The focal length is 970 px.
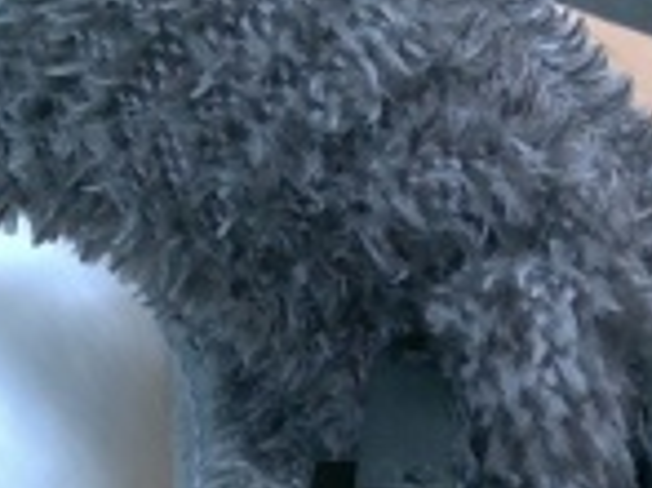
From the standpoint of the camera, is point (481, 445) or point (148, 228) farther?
point (148, 228)

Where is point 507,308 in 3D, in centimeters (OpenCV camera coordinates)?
(1.7, 0.6, 8.8)

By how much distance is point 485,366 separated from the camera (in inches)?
3.36

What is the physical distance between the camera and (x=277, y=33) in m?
0.100

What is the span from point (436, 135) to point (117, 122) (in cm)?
3.2

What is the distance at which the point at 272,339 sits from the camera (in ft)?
0.340

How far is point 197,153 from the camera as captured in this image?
101mm

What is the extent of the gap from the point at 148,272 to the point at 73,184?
12 millimetres

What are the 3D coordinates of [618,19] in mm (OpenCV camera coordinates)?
(427, -324, 1399)

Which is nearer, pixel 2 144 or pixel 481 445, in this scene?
pixel 481 445

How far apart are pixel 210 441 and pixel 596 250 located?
4.7 cm

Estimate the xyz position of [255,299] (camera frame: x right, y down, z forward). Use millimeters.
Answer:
(-7, 6, 103)

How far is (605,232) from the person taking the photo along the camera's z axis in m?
0.094

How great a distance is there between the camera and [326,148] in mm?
98

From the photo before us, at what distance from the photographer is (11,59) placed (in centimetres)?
10.4

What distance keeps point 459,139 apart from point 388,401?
0.028 meters

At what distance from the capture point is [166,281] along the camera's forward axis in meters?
0.104

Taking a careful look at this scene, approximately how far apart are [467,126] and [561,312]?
2.2 cm

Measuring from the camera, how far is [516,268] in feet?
0.296
